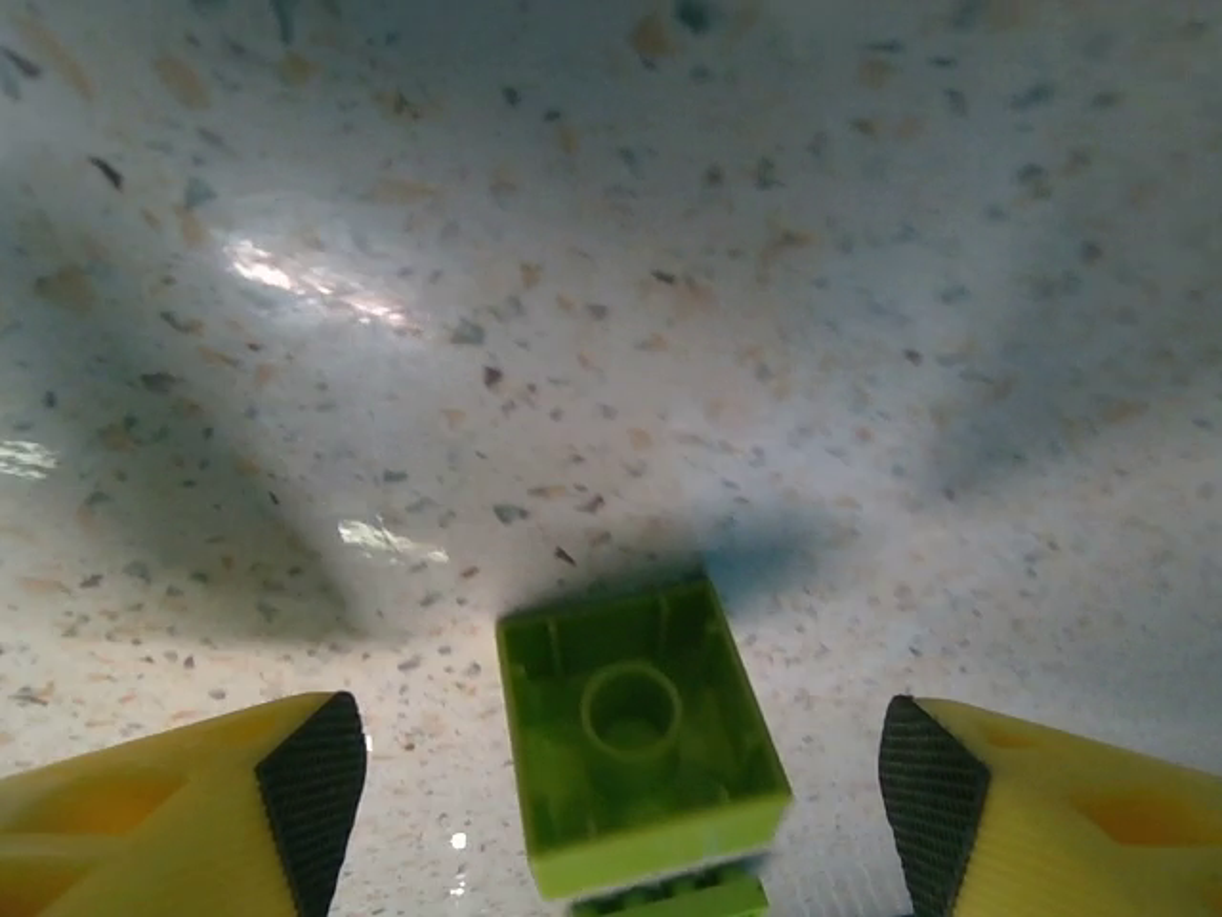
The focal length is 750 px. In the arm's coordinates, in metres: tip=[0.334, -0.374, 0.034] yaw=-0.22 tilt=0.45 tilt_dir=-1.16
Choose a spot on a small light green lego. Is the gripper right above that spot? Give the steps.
Small light green lego: at (640, 736)
Where the gripper would land: (621, 730)
Gap right in the picture ≈ 0.003 m
Gap up in the picture ≈ -0.009 m
Picture right, in the arm's axes = (cos(yaw), sin(yaw)) = (cos(-0.22), sin(-0.22)) = (0.976, -0.218)
Picture up, in the arm's axes = (-sin(yaw), cos(yaw)) = (0.218, 0.976)
Move = gap right · picture right + gap up · picture up = 0.003 · (0.976, -0.218) + (-0.009) · (0.218, 0.976) = (0.001, -0.009) m
Target = tip + move = (0.334, -0.374) + (0.001, -0.009) = (0.335, -0.383) m
Distance to move = √(0.001² + (-0.009)²) = 0.009 m
Lined up (within 0.02 m)? 0.009 < 0.02, so yes
